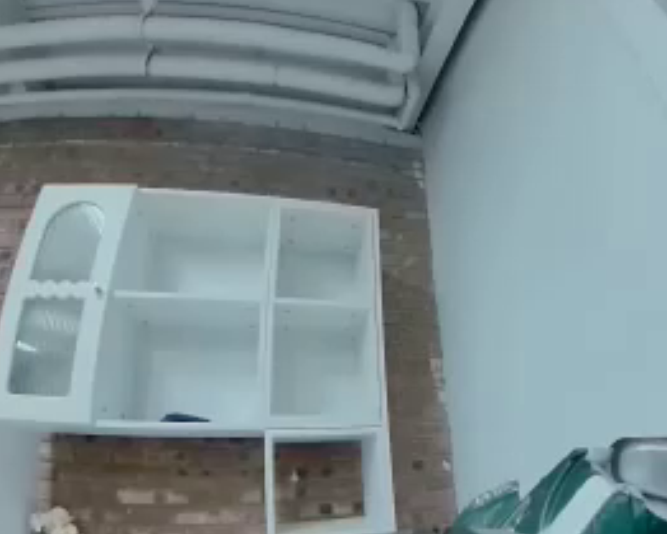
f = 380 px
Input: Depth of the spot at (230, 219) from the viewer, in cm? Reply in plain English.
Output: 124.2 cm.
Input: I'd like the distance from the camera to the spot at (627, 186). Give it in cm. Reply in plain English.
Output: 58.4 cm from the camera.
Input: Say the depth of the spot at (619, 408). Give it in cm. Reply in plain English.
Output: Approximately 52.5 cm.
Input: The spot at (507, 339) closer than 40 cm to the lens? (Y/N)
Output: N
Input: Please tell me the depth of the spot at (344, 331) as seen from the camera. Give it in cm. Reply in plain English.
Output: 119.8 cm from the camera.
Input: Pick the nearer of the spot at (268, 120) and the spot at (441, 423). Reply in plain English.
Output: The spot at (441, 423) is nearer.
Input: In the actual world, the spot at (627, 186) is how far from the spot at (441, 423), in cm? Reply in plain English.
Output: My estimate is 97.7 cm.
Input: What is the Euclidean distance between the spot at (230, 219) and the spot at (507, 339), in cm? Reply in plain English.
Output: ~90.2 cm
